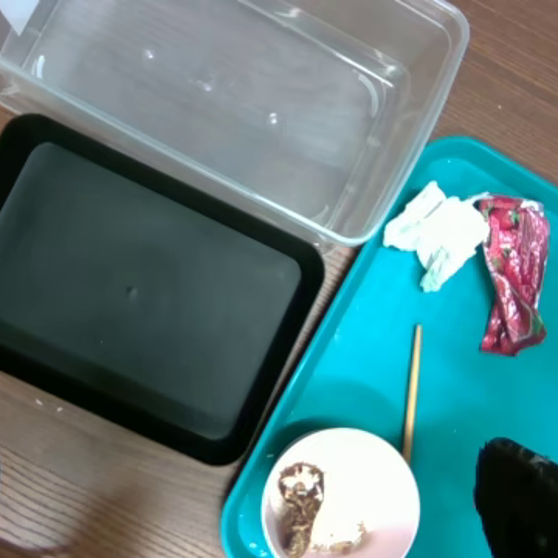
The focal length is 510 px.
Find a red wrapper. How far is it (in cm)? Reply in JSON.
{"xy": [518, 242], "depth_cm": 42.1}
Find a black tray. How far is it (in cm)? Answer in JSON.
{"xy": [115, 287], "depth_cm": 41.3}
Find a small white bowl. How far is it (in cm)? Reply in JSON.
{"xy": [369, 482], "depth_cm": 40.0}
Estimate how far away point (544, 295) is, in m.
0.445
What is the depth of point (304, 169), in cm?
43.3
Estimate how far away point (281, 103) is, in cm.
43.4
